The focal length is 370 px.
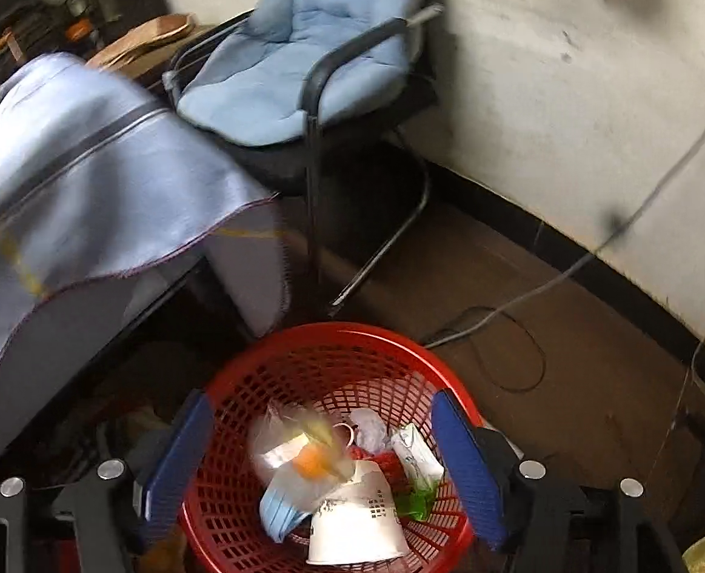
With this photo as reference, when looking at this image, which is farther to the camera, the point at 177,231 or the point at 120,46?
the point at 120,46

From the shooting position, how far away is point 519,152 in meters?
0.804

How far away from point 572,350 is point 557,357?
51 mm

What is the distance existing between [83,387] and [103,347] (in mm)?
51

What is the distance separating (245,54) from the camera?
815mm

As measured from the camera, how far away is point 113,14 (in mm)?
1214

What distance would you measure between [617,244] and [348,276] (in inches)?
27.94

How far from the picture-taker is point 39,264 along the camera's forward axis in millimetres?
123

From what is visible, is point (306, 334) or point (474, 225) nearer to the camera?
point (306, 334)

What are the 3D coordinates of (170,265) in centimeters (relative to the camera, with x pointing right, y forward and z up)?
(-10.2, 19.2, 1.3)

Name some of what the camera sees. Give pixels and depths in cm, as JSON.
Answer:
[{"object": "red plastic basket", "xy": [225, 566], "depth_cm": 17.9}]

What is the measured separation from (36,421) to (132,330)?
0.319 ft

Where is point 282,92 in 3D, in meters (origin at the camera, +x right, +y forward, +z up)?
(-0.139, 0.697, 0.408)

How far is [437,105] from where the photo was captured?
2.859ft

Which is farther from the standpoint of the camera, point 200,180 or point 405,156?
point 405,156

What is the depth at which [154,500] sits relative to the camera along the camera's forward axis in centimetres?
6.4

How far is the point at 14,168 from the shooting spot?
0.104 m

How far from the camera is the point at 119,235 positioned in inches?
5.68
